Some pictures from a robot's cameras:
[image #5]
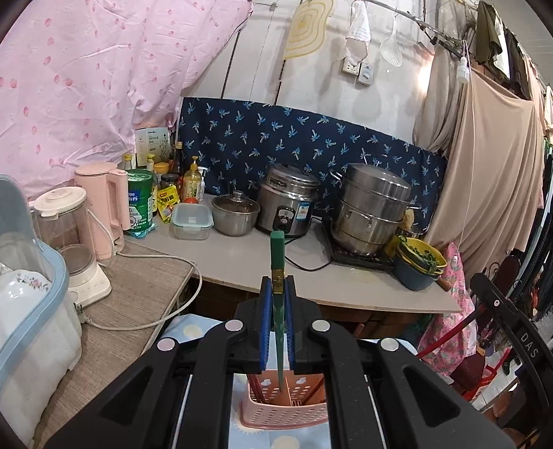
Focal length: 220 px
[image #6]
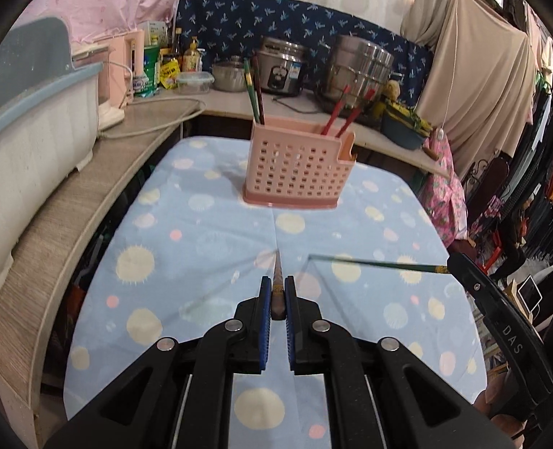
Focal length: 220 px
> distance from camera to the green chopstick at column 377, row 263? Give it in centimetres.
35.3
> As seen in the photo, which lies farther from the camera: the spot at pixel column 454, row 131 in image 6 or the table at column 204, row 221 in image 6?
spot at pixel column 454, row 131 in image 6
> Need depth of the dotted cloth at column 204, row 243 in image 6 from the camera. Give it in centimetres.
31.5
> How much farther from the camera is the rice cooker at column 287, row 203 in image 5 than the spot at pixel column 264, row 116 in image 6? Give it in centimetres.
49.3
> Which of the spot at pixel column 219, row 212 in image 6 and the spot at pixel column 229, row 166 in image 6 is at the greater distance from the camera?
spot at pixel column 229, row 166 in image 6
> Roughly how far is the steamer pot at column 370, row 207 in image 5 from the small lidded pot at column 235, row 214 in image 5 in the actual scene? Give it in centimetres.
48.3
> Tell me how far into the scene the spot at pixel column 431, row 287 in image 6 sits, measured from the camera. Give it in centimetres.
33.7
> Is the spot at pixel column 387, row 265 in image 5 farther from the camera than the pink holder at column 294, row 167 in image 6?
Yep
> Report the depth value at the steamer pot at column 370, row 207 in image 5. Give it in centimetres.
73.1
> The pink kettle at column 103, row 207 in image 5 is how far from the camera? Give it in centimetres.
43.3
